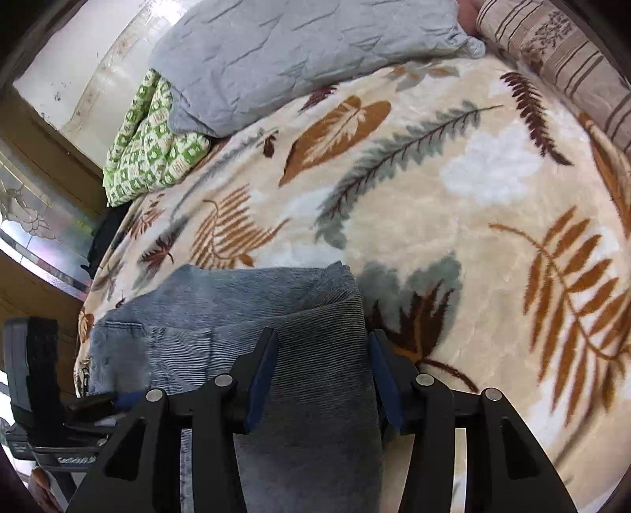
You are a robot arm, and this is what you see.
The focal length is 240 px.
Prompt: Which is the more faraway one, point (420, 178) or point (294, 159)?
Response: point (294, 159)

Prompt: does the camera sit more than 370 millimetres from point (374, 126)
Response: No

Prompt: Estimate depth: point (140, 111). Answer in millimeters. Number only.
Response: 407

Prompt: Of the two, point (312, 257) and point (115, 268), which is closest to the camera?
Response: point (312, 257)

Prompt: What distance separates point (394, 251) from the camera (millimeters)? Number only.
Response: 162

